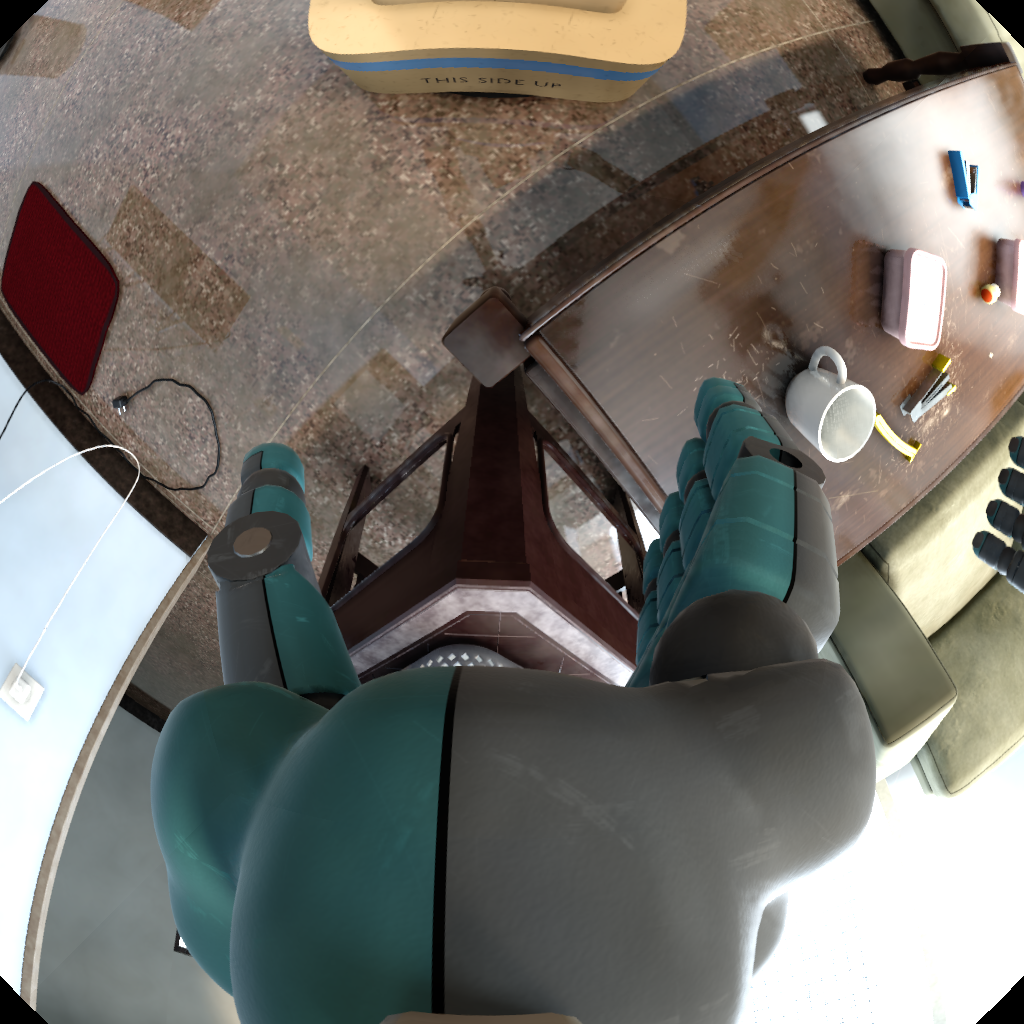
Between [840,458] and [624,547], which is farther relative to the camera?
[624,547]

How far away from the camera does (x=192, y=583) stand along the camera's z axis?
3.444 ft

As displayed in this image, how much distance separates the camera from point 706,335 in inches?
12.06

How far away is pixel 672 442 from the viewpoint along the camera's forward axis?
1.200ft

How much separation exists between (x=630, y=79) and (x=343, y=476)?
0.910m

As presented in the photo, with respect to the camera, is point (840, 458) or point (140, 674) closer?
point (840, 458)

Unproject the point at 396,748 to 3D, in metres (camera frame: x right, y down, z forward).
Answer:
(-0.009, 0.017, 0.027)

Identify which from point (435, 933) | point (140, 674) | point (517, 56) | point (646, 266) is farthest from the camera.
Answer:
point (140, 674)

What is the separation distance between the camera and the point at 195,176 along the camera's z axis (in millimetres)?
445

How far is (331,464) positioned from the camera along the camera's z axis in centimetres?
83.6

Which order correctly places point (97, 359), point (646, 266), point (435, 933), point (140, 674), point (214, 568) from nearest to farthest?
1. point (435, 933)
2. point (214, 568)
3. point (646, 266)
4. point (97, 359)
5. point (140, 674)

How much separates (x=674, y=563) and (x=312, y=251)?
0.774 m

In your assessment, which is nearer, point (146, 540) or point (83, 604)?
point (83, 604)

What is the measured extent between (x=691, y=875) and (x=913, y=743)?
1.016m

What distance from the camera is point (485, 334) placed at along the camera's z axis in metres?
0.319

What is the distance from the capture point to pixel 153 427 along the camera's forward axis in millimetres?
745

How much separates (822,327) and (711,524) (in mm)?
384

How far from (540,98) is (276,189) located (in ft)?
1.586

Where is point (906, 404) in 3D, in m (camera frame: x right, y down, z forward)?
(0.472, -0.129, 0.327)

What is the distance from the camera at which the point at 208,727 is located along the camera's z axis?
0.038 m

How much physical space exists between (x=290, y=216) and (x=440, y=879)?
2.792ft

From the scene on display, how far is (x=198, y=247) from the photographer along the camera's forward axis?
53.5 centimetres

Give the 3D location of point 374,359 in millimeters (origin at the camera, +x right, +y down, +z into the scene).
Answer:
(-256, -284, 712)
